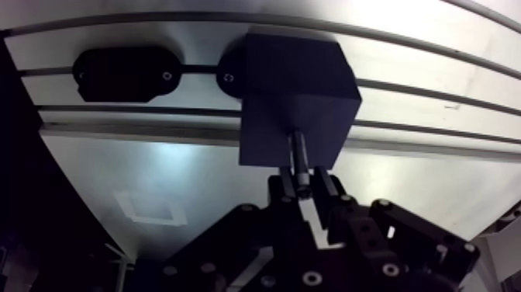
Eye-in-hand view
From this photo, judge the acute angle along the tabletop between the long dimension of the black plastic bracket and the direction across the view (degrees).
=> 7
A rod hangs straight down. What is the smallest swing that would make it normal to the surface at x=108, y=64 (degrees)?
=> 34
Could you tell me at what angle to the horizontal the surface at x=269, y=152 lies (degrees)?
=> 2
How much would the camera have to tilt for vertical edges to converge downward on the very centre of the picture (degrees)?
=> 47
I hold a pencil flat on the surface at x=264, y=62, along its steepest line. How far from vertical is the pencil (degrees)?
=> 4
